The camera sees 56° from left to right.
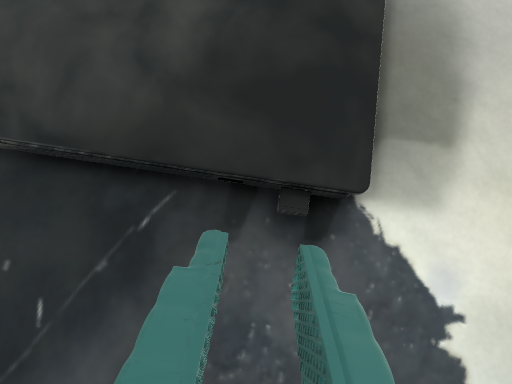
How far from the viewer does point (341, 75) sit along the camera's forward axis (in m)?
0.242

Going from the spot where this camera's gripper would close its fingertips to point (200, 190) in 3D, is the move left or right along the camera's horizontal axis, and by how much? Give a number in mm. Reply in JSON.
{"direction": "left", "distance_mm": 30}

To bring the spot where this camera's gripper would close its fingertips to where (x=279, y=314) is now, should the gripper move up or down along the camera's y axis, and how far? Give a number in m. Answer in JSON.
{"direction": "down", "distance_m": 0.029}

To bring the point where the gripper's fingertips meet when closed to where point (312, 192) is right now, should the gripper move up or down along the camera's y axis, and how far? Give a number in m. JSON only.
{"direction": "up", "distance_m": 0.031}

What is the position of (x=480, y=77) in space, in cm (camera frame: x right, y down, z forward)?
(12.7, -6.5, 26.9)

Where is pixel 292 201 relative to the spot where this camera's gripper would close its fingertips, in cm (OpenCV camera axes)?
(1.6, -2.6, 2.8)

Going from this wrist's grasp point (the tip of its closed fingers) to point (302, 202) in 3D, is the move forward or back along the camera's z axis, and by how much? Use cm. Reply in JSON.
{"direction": "forward", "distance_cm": 2.8}

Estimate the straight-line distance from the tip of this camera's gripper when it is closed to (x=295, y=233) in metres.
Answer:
0.041

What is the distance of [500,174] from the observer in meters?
0.256

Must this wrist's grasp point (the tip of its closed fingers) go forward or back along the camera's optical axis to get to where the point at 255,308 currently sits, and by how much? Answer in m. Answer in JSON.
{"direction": "forward", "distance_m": 0.026}

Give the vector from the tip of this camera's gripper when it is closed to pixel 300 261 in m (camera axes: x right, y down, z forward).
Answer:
(0.016, -0.003, -0.014)

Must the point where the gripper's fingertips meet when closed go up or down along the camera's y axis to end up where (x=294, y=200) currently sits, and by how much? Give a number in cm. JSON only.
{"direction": "up", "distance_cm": 2.7}

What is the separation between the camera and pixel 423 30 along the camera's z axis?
0.898 ft

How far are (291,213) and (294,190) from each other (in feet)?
0.038

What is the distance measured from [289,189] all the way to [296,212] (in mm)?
12

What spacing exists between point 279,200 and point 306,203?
0.013m

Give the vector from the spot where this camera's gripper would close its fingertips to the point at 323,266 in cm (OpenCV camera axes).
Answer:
(2.4, -0.3, -2.5)

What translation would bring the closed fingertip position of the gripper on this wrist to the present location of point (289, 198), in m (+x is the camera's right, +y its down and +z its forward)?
(0.015, -0.028, 0.028)

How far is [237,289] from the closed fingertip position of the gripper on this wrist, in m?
0.034

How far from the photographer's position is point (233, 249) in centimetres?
23.8
